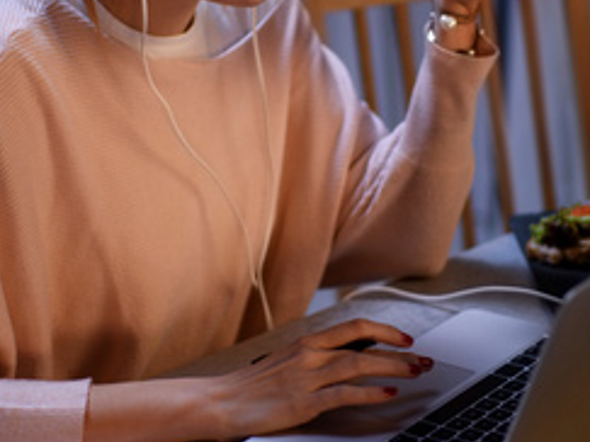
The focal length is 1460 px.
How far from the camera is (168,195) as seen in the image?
1404 millimetres

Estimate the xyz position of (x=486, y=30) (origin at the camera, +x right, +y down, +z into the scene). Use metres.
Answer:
(0.20, -0.20, 1.53)

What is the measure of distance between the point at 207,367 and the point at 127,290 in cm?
15

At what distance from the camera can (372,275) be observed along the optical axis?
4.99 feet

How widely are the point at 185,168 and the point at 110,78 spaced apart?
0.12 metres

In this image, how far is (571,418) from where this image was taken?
3.25 feet

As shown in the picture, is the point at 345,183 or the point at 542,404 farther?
the point at 345,183

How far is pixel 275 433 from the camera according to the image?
113 cm

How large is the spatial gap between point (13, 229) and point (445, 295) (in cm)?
41

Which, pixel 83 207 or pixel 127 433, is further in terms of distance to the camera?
pixel 83 207

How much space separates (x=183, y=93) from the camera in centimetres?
141

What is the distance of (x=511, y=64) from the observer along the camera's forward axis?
3383 millimetres

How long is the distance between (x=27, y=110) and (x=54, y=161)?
6 cm

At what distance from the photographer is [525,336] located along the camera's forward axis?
1269 millimetres

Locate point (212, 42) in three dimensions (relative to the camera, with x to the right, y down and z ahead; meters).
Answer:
(-0.08, -0.18, 1.46)

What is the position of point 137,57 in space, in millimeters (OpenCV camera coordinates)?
(-149, -155, 1378)

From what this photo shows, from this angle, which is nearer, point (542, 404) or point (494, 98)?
point (542, 404)

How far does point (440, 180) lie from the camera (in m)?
1.47

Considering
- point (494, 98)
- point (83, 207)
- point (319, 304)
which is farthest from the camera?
point (319, 304)

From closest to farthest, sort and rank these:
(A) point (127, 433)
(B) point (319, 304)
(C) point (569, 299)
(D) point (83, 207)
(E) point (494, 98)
(C) point (569, 299) < (A) point (127, 433) < (D) point (83, 207) < (E) point (494, 98) < (B) point (319, 304)

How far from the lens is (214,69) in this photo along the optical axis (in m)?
1.44

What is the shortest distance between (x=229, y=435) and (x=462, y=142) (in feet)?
1.53

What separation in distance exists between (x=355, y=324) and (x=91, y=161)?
30 cm
